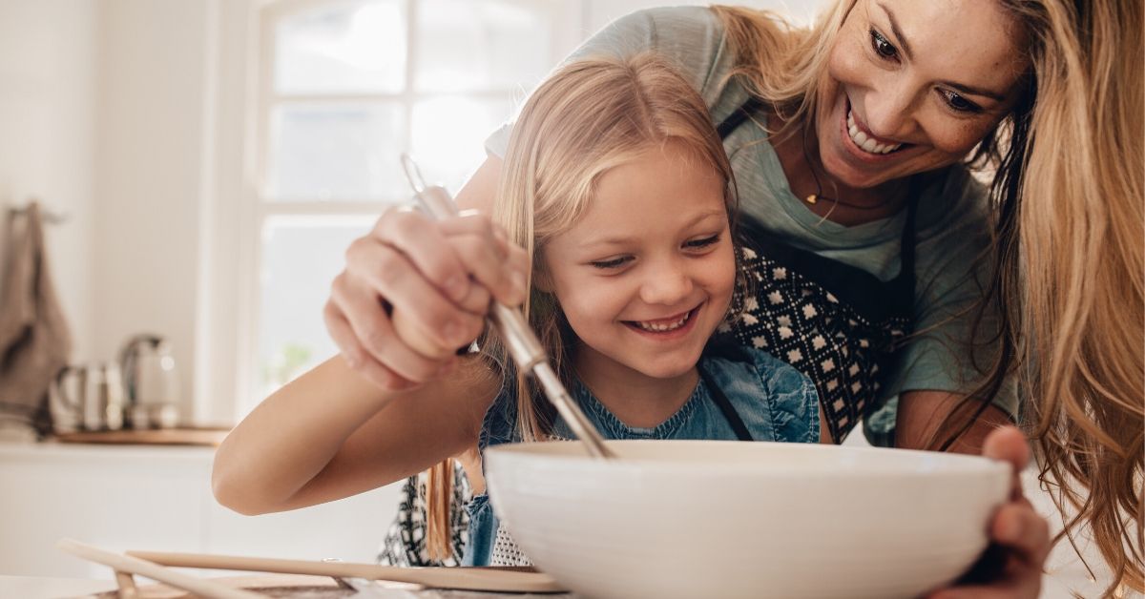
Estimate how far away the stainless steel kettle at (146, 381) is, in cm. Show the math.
Opposite edges: (145, 333), (155, 429)
Real span ≈ 25.6 cm
Apparent span = √((155 − 145)² + (429 − 333)²) = 97 px
Focal length ≈ 1010 px
Distance from the camera = focal length × real span ÷ apparent span = 1010 × 25.6 ÷ 97 = 266.6 cm
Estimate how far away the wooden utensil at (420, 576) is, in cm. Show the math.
Opposite edges: (137, 557), (553, 579)
Real span ≈ 22.8 cm
Apparent span = √((553 − 137)² + (579 − 557)²) = 417 px
Distance from the camera = focal length × real span ÷ apparent span = 1010 × 22.8 ÷ 417 = 55.2 cm
